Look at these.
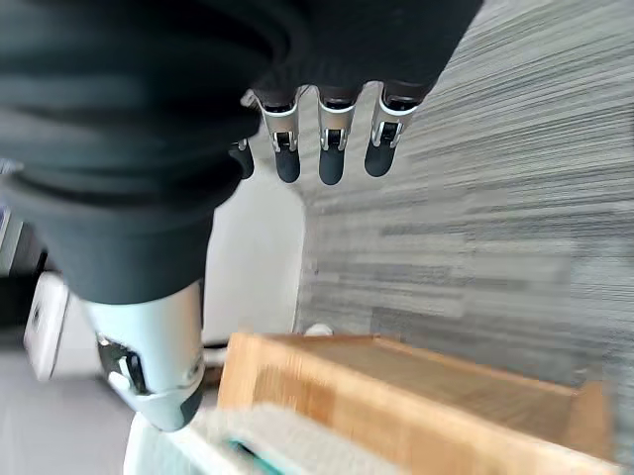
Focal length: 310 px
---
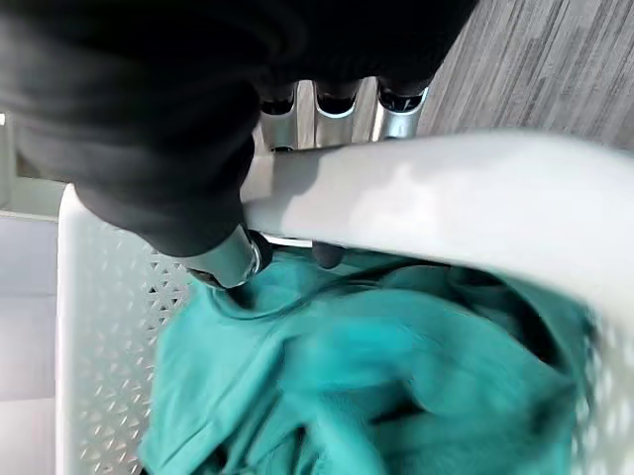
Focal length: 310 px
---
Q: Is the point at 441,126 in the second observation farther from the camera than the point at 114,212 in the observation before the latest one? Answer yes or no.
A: yes
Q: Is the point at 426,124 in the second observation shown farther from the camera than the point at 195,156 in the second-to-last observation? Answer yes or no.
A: yes
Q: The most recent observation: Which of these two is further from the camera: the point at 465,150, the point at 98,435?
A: point at 98,435
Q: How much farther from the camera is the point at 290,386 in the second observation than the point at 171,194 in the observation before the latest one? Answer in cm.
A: 8.0
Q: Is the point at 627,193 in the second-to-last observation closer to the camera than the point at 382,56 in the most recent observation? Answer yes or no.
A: no
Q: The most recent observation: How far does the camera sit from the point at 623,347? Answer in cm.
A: 7.8
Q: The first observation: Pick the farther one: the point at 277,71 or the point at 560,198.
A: point at 560,198
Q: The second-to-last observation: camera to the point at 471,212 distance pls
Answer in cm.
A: 64.2
